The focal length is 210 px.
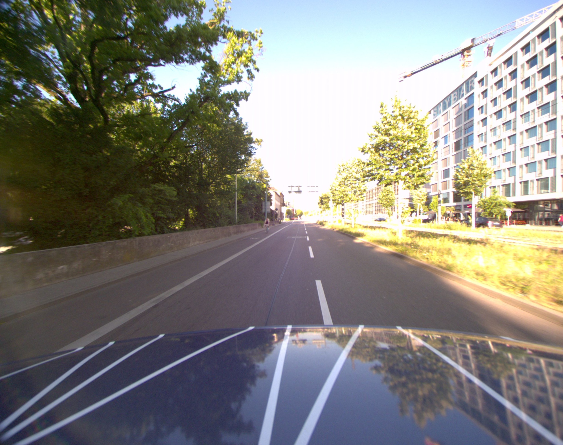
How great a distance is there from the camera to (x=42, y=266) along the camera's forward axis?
488cm

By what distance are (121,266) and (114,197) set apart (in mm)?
2566

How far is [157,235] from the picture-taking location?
10013 millimetres

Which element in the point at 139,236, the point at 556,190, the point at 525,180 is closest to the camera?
the point at 139,236

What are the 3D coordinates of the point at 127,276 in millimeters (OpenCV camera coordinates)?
(-4385, 1545, 6315)

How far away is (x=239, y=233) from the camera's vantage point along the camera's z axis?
62.5ft

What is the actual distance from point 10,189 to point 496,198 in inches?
1856

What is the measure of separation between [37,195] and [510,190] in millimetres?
55954

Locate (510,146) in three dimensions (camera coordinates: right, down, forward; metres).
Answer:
(40.78, -13.48, 35.83)

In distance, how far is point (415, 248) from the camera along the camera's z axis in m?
7.89

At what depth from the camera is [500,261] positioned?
5.19 metres

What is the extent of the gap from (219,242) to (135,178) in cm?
633

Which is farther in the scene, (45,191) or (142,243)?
(142,243)

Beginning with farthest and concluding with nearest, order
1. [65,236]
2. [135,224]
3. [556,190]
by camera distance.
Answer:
1. [556,190]
2. [135,224]
3. [65,236]

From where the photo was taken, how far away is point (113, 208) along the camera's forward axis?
7.47m

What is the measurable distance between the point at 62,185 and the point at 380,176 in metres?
11.6

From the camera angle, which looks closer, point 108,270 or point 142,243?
point 108,270

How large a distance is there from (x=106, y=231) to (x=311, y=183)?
31.2 m

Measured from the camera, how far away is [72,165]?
6.33 meters

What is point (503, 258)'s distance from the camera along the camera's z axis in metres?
5.89

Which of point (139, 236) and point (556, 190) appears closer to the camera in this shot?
point (139, 236)

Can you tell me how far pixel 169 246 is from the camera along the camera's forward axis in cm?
934

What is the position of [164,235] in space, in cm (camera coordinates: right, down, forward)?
(-579, 64, 1082)
